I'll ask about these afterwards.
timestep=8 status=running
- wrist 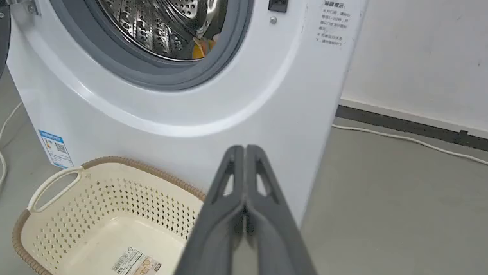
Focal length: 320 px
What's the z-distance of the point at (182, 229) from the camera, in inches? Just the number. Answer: 25.3
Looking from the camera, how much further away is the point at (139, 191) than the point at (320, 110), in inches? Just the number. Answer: 9.0
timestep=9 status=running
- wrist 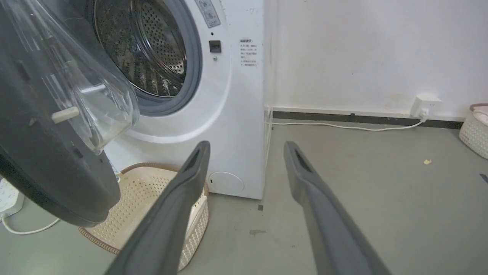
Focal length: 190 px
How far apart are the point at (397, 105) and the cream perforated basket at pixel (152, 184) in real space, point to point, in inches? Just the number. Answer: 43.8
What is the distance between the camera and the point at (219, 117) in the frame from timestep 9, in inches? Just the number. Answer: 17.2
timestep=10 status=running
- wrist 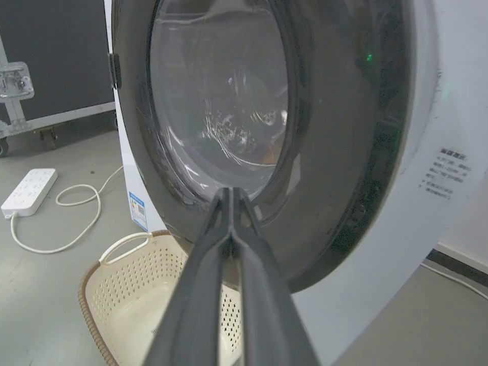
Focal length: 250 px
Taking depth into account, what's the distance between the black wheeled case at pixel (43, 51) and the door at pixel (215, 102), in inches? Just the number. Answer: 35.5
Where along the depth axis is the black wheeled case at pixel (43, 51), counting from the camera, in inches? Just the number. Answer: 33.2
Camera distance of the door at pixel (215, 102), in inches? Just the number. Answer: 16.3
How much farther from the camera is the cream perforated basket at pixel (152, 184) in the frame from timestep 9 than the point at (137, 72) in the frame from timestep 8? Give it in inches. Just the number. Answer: 4.2
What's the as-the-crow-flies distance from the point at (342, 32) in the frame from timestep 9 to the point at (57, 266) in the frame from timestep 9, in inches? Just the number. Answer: 49.2
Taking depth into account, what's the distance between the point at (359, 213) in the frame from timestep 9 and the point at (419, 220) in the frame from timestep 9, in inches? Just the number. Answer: 6.9
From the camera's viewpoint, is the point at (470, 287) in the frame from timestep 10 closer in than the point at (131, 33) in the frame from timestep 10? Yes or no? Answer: no
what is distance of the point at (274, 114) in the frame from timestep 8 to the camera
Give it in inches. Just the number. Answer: 17.7
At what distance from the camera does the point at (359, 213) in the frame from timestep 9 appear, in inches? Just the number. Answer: 22.7
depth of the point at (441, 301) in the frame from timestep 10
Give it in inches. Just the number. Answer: 27.6
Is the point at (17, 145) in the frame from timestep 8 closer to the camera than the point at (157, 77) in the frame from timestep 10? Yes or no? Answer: no
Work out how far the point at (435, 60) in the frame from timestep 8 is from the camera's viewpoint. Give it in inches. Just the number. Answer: 33.1
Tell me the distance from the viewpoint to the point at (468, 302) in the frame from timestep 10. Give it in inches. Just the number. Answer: 27.9
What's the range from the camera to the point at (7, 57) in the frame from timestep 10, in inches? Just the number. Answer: 29.9
